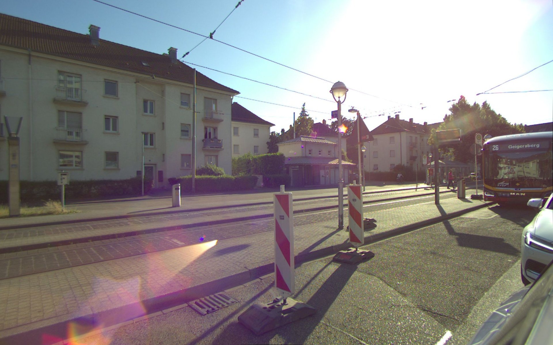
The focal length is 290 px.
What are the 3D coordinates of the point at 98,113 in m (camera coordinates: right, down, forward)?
(-14.04, -4.34, 23.02)

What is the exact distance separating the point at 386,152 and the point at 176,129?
5007 cm

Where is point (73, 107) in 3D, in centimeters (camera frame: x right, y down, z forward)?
(-1532, -457, 2192)

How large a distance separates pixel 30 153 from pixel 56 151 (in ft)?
4.84

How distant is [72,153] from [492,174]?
2737cm

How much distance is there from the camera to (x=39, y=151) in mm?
20555

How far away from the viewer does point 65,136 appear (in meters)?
21.5

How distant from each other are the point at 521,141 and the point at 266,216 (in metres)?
11.4

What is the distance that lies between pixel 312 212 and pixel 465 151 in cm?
4948

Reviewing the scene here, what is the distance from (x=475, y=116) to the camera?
4833 centimetres

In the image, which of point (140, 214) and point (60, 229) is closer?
point (60, 229)

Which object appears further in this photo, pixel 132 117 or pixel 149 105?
pixel 149 105

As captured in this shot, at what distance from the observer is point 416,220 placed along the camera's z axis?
8103 mm

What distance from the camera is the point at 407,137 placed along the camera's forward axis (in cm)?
6020

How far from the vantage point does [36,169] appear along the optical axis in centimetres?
2043

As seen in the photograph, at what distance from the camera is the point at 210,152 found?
2957 cm

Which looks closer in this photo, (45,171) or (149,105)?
(45,171)

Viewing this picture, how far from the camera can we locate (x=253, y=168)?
1343 inches

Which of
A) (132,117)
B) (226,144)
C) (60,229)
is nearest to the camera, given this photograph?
(60,229)

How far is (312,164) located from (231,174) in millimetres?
9715

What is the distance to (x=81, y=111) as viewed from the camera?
2223cm

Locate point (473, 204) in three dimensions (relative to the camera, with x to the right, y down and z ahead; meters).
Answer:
(8.61, 1.44, 12.28)

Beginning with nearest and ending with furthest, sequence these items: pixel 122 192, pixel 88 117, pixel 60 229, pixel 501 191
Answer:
pixel 60 229, pixel 501 191, pixel 122 192, pixel 88 117
